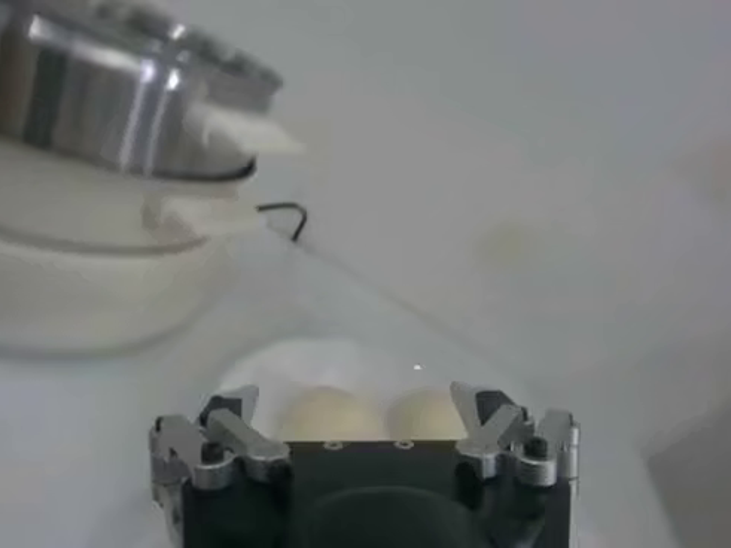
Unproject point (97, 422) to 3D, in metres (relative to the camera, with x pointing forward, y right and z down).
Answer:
(0.295, -0.169, 0.093)

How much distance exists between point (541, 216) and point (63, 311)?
53.5 centimetres

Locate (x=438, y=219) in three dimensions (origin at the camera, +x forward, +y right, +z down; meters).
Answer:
(0.661, 0.095, -0.072)

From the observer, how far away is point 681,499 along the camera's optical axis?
0.655m

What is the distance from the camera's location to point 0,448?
251 mm

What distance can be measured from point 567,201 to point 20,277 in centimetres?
57.2

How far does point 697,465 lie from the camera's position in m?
0.641

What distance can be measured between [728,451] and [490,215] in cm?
41.4

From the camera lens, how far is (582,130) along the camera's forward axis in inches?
23.43

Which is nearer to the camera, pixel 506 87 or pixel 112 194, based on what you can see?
pixel 112 194

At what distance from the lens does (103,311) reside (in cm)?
32.0

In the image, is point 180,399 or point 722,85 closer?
point 180,399

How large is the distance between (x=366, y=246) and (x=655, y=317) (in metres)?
0.372

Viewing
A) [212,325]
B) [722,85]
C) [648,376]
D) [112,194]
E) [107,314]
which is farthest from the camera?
[648,376]

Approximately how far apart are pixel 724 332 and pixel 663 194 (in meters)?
0.181

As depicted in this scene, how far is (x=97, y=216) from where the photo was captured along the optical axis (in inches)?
10.71

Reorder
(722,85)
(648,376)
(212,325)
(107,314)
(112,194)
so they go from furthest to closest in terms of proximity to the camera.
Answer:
(648,376), (722,85), (212,325), (107,314), (112,194)

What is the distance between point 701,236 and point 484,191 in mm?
249

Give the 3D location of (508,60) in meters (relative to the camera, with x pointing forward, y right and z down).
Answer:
(0.602, 0.170, -0.256)

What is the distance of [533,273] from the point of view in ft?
2.111

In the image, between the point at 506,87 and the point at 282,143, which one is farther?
the point at 506,87

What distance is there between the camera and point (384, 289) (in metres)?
0.694

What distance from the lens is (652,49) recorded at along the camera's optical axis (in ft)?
1.839
